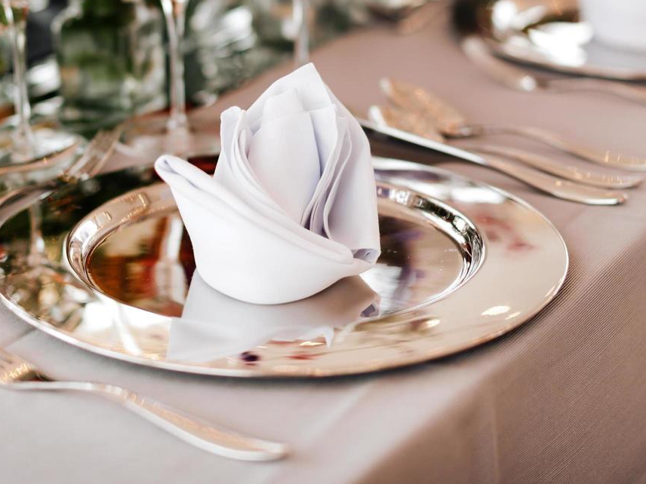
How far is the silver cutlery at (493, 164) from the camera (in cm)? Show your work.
Edge pixels: (361, 125), (625, 202)
True size ≈ 21.3 cm
Size in the image = √((625 − 361)² + (202 − 125)²) = 275 px
Focal length ≈ 1080 px
Distance = focal length × true size / size in the image = 1080 × 21.3 / 275 = 83.7 cm
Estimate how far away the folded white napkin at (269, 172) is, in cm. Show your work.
Edge pixels: (231, 107), (315, 294)
True size ≈ 12.7 cm
Size in the image = √((315 − 231)² + (294 − 107)²) = 205 px
Distance = focal length × true size / size in the image = 1080 × 12.7 / 205 = 66.9 cm
